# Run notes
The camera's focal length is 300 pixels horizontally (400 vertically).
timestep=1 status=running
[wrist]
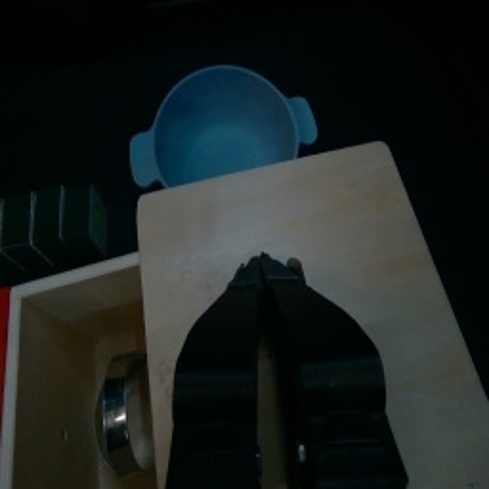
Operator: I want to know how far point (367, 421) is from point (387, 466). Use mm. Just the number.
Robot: 8
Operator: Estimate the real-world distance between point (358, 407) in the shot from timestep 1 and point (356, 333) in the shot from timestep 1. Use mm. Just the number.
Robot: 15
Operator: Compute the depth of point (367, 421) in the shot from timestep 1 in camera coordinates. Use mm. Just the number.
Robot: 70
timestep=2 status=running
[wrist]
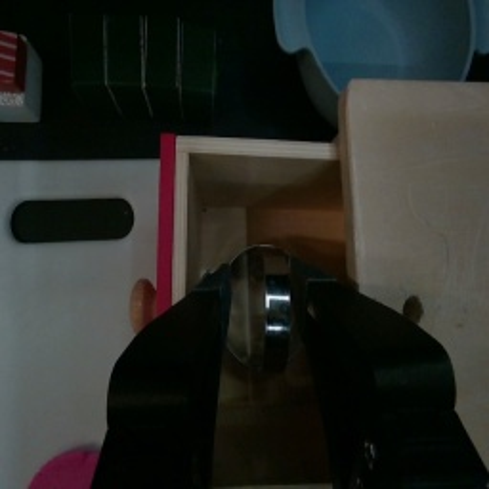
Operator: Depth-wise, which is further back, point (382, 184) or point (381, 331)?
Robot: point (382, 184)
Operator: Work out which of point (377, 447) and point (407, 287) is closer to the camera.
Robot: point (377, 447)
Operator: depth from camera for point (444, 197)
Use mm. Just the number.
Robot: 113
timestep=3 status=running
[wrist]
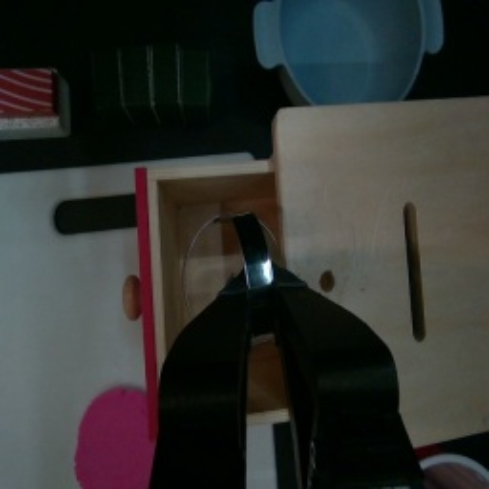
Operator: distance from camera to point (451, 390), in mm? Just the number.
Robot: 174
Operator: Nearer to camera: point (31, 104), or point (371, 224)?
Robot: point (371, 224)
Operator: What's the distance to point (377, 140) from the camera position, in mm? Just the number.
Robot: 173
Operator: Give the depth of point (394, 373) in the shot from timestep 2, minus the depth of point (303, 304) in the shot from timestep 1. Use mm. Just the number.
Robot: -27
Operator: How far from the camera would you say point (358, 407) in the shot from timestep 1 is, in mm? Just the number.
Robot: 71
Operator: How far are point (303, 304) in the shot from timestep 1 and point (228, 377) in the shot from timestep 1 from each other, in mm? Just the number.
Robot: 36
